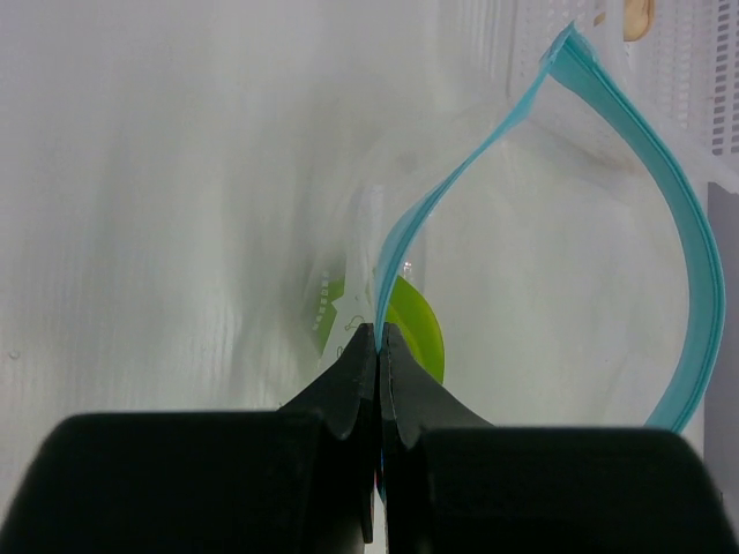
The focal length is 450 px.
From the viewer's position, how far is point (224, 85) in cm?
22.3

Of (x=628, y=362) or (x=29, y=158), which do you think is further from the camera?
(x=628, y=362)

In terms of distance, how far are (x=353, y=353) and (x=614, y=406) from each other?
416 millimetres

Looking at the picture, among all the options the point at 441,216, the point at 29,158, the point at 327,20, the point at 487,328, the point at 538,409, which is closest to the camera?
the point at 29,158

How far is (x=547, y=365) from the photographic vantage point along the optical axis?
14.70 inches

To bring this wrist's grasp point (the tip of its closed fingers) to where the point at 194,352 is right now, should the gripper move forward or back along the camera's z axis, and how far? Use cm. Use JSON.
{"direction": "forward", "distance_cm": 6.3}

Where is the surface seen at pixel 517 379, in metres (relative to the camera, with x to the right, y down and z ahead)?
(0.111, 0.079, 0.350)

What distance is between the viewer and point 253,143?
0.758 ft

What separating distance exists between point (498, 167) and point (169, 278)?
247mm

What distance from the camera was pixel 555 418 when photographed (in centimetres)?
37.9

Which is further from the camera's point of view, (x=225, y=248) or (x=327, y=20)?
(x=327, y=20)

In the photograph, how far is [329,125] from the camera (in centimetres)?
25.8

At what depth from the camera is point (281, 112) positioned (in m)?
0.241

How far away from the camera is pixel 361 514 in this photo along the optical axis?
0.063m

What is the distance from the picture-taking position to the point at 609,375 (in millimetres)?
431

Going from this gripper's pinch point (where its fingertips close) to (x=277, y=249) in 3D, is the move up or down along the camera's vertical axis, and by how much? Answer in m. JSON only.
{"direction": "up", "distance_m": 0.034}

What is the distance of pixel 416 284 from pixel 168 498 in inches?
10.45

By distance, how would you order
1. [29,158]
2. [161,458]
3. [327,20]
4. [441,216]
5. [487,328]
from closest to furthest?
1. [161,458]
2. [29,158]
3. [327,20]
4. [441,216]
5. [487,328]

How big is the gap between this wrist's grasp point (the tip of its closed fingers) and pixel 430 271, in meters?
0.156

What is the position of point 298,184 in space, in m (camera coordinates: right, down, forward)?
(-0.042, -0.051, 0.246)

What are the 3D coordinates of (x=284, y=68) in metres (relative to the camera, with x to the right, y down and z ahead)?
(-0.049, -0.113, 0.242)

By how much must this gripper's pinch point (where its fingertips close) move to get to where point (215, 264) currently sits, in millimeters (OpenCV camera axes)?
(-79, -25, 69)

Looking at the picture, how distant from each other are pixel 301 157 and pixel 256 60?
54 millimetres

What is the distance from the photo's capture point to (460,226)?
1.040 ft

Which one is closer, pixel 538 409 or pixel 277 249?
pixel 277 249

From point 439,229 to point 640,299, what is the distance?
0.967 ft

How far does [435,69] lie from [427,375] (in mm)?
267
